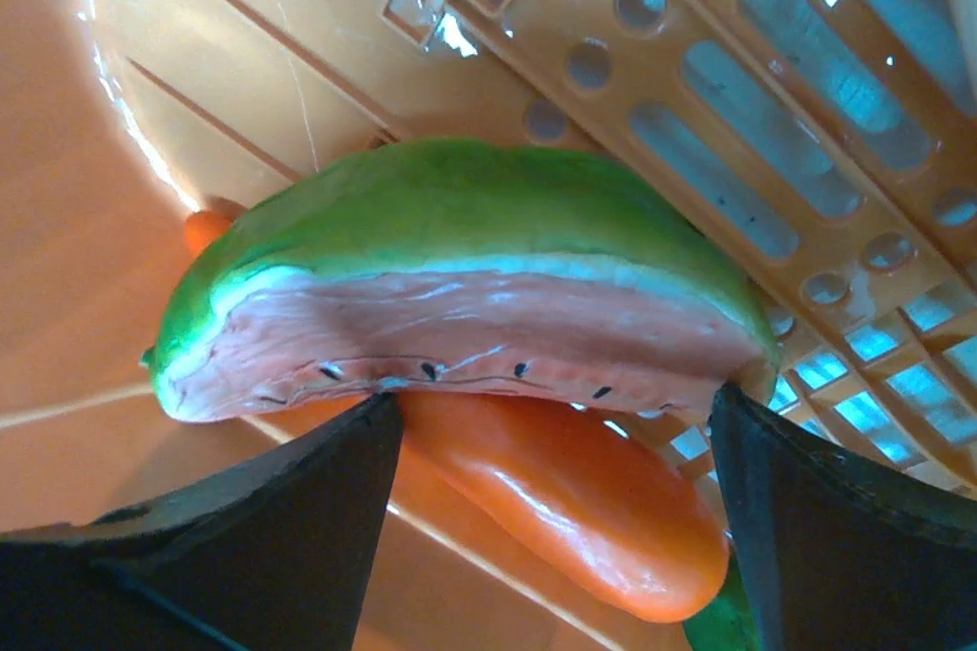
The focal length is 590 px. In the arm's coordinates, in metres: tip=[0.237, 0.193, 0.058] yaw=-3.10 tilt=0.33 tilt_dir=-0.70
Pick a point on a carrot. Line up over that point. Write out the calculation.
Carrot: at (585, 495)
Spot straight below the gripper: (547, 394)
Error right in the image ≈ 0.015 m
Error up in the image ≈ -0.007 m
Image right, in the arm's axes = (cos(yaw), sin(yaw)) = (cos(-3.10), sin(-3.10)) = (-0.999, -0.042)
Image up, in the arm's axes = (-sin(yaw), cos(yaw)) = (0.042, -0.999)
Move = error right × image right + error up × image up = 0.015 × (-0.999, -0.042) + (-0.007) × (0.042, -0.999) = (-0.015, 0.006) m
Goal = tip + move = (0.237, 0.193) + (-0.015, 0.006) = (0.222, 0.199) m
Length of the move = √((-0.015)² + 0.006²) = 0.016 m
Lined up before the move (within 0.02 m)? 0.016 < 0.02, so yes
